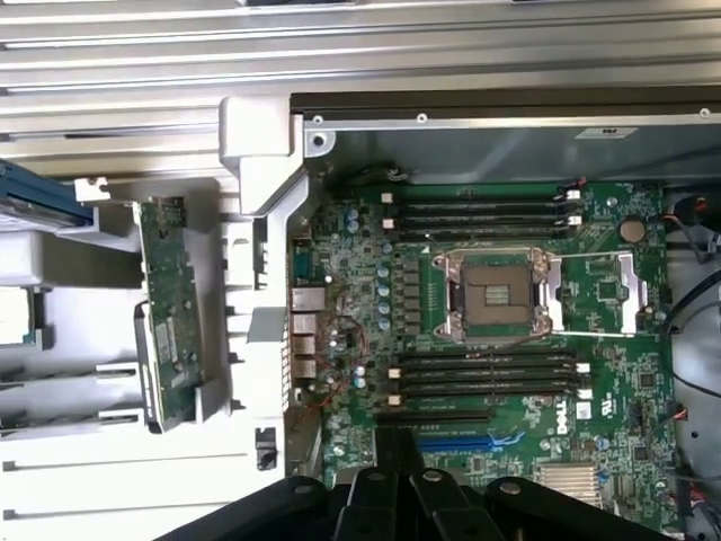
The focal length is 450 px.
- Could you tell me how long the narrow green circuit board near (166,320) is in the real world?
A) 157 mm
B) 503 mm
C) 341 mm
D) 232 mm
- A
